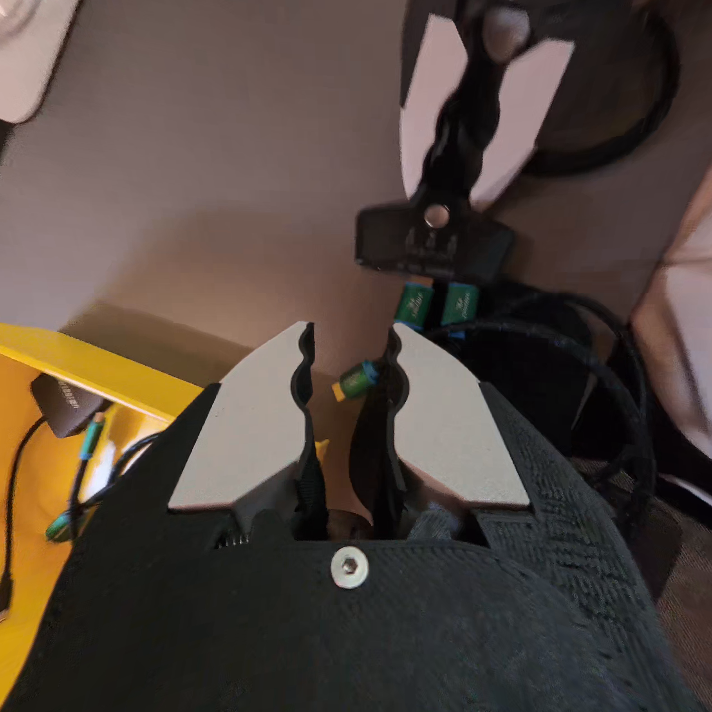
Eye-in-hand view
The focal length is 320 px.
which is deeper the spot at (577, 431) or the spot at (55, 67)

spot at (55, 67)

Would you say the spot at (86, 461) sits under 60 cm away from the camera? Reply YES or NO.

YES

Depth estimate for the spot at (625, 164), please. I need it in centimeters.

20.8

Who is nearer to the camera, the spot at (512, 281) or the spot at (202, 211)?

spot at (512, 281)

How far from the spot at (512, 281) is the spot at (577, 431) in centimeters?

13.1

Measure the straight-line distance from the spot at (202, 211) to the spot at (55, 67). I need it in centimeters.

22.5

